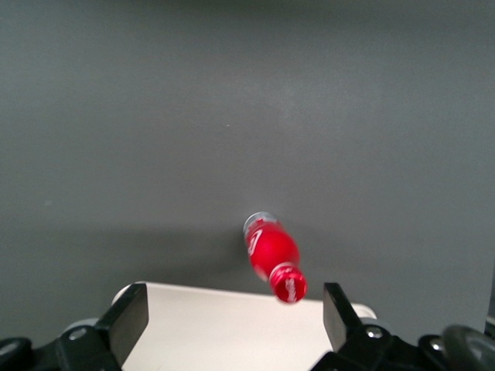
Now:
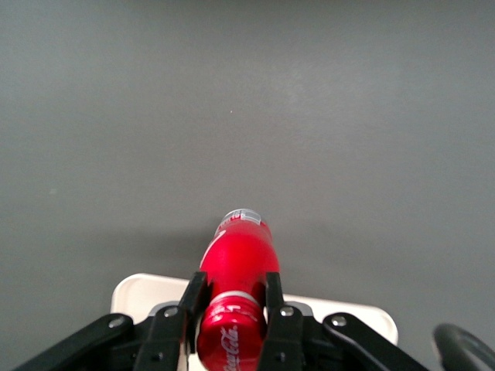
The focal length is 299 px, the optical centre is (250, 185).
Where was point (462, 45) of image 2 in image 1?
[432, 68]
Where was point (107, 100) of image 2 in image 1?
[107, 113]
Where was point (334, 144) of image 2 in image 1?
[322, 156]
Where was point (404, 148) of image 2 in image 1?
[384, 159]
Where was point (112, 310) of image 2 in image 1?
hidden
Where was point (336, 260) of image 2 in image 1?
[324, 261]
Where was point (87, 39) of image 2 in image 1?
[85, 53]
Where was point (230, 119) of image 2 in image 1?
[228, 133]
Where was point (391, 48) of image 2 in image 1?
[373, 69]
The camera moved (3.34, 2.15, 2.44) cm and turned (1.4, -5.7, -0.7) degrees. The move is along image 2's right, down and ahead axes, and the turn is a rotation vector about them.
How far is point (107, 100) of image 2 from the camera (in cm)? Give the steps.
Same point in image 1: (107, 113)
Lens distortion: small
Corrected for the turn = (107, 113) rotated by (-1.4, 5.7, 0.7) degrees = (143, 122)
Disparity in x = 143 - 107 = 36 px
Pixels from centre = 143 - 250 = -107 px
Depth = (focal length * move right - pixels from centre * move ahead) / disparity = (299 * 3.34 - (-107) * 2.44) / 36 = (998.66 - (-261.08)) / 36 = 1259.74 / 36 = 35.0 cm
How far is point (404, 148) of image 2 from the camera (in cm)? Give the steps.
Same point in image 1: (384, 159)
Lens distortion: small
Corrected for the turn = (384, 159) rotated by (-1.4, 5.7, 0.7) degrees = (422, 167)
Disparity in y = 167 - 148 = 19 px
Pixels from centre = 167 - 185 = -18 px
Depth = (focal length * move down - pixels from centre * move ahead) / disparity = (299 * 2.15 - (-18) * 2.44) / 19 = (642.85 - (-43.92)) / 19 = 686.77 / 19 = 36.1 cm
